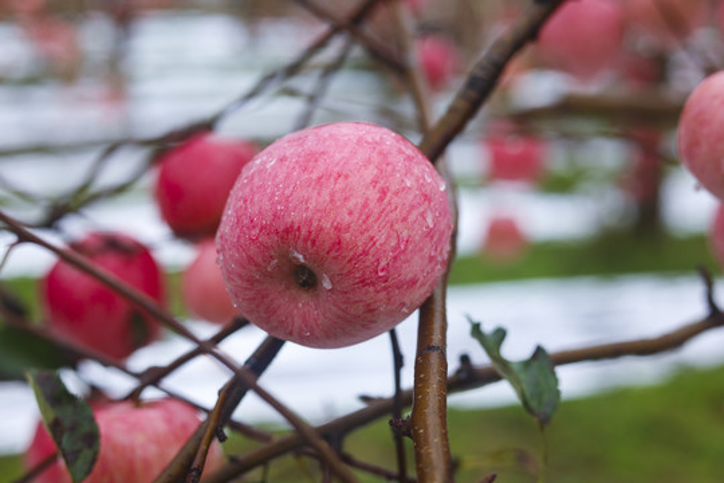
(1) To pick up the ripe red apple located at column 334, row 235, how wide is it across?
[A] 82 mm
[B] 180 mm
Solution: A
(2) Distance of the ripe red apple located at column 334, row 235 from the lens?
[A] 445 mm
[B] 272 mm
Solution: A
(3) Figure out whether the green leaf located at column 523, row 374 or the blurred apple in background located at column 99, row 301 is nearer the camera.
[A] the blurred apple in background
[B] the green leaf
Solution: B
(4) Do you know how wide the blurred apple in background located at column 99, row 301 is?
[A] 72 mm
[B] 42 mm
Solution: A
